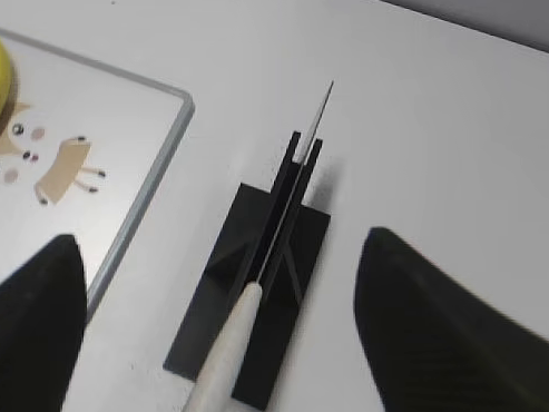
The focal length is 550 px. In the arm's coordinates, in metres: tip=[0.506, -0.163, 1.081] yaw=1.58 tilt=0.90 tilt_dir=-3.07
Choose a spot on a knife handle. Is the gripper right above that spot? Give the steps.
Knife handle: pixel (226, 362)
Spot straight below the gripper: (252, 390)
Offset right in the picture ≈ -0.009 m
Offset up in the picture ≈ 0.002 m
Picture right, in the arm's axes = (cos(yaw), sin(yaw)) = (cos(1.58), sin(1.58)) = (-0.009, 1.000)
Picture up, in the arm's axes = (-sin(yaw), cos(yaw)) = (-1.000, -0.009)
Move = offset right × picture right + offset up × picture up = -0.009 × (-0.009, 1.000) + 0.002 × (-1.000, -0.009) = (-0.002, -0.009) m
New position = tip + move = (0.506, -0.163) + (-0.002, -0.009) = (0.504, -0.172) m
Distance to move = √((-0.002)² + (-0.009)²) = 0.009 m
Lined up (within 0.02 m)? 0.009 < 0.02, so yes
